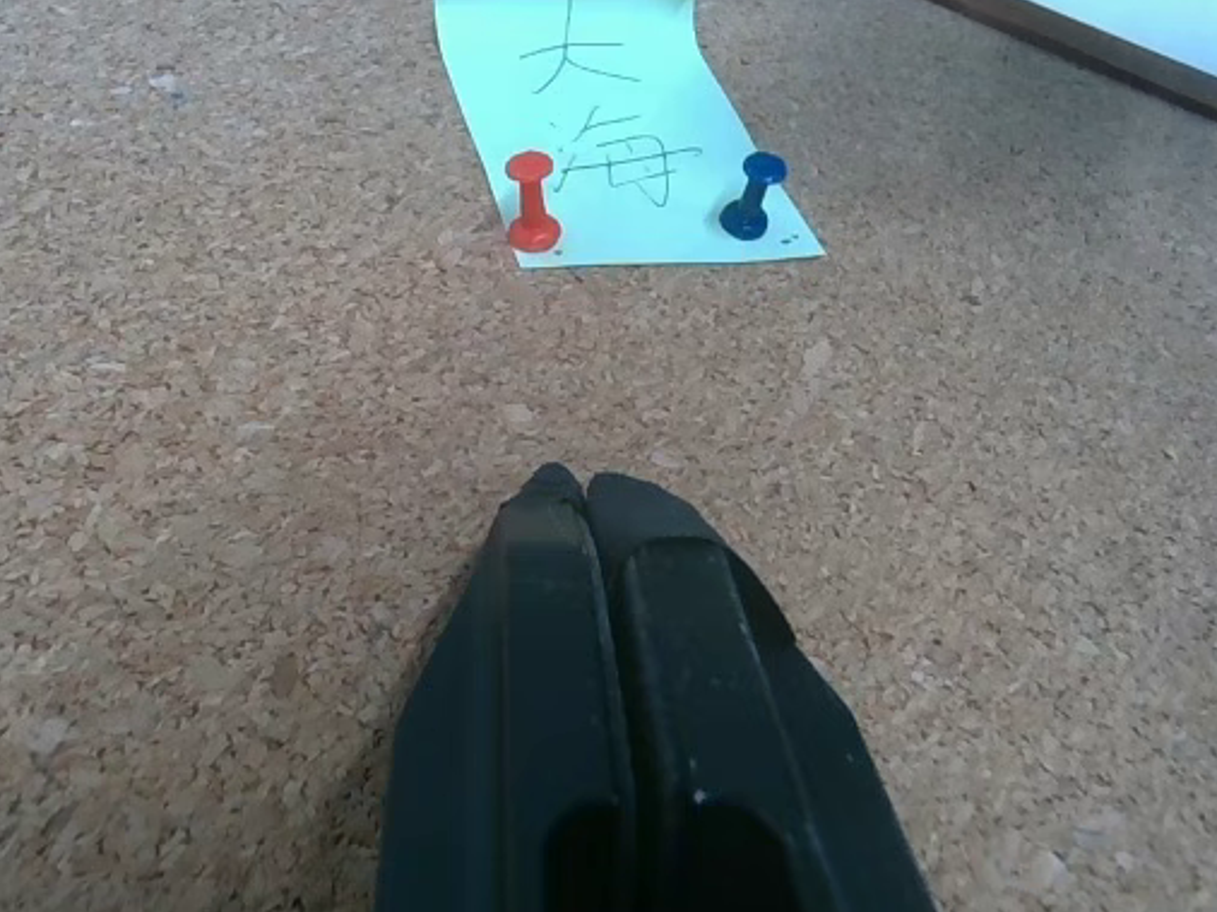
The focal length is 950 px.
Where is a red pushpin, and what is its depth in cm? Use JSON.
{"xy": [532, 203], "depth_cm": 13.4}
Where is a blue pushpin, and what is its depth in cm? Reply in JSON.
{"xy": [751, 198], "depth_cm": 14.5}
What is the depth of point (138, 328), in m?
0.116
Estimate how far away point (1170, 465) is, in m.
0.132
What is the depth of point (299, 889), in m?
0.079
